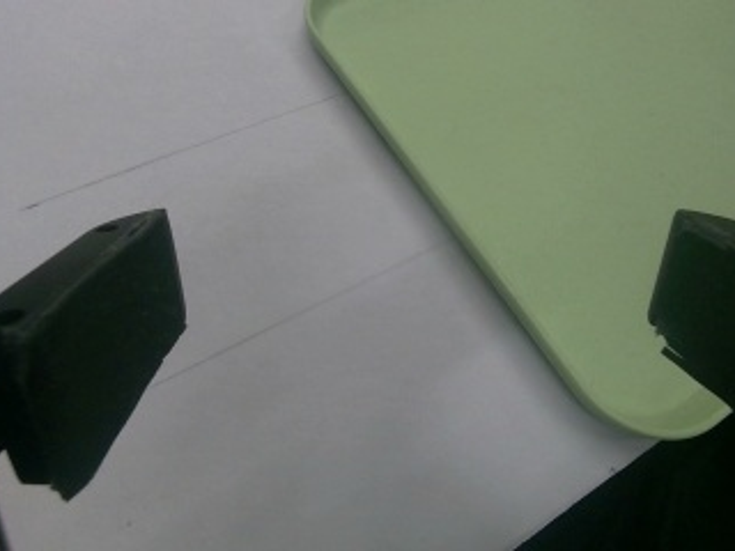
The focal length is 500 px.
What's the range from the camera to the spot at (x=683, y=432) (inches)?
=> roughly 6.6in
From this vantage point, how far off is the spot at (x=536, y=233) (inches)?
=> roughly 8.2in
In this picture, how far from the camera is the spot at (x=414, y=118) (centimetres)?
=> roughly 22.9cm
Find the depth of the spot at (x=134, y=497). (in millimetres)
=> roughly 156mm
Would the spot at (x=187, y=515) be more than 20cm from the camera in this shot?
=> no
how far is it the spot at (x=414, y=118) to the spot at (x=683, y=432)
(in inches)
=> roughly 6.5in
